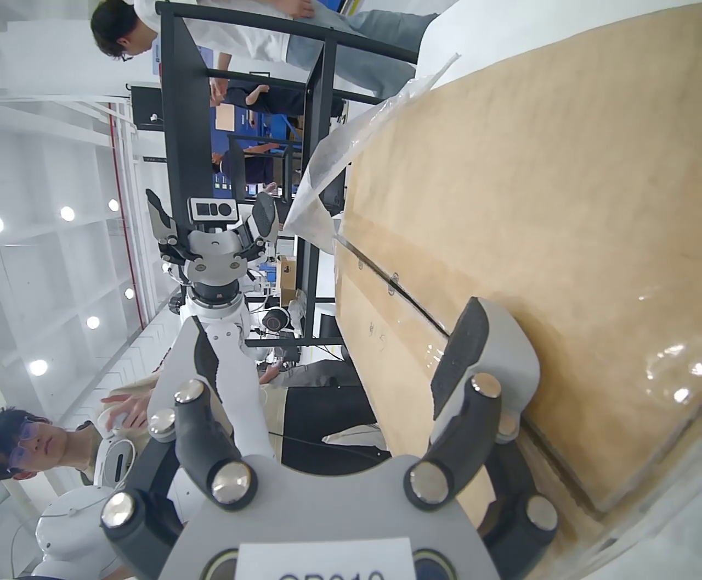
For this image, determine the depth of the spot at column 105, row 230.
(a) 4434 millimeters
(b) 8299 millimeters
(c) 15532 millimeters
(a) 4434 millimeters
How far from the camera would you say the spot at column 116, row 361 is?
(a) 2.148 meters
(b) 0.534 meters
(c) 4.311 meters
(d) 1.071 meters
(c) 4.311 meters
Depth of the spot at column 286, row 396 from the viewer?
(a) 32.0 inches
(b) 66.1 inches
(a) 32.0 inches
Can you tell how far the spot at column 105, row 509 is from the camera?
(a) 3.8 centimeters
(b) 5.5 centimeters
(b) 5.5 centimeters
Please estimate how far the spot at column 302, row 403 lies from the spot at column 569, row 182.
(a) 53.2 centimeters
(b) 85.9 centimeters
(b) 85.9 centimeters
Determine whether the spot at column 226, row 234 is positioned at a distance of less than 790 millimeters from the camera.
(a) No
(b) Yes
(b) Yes
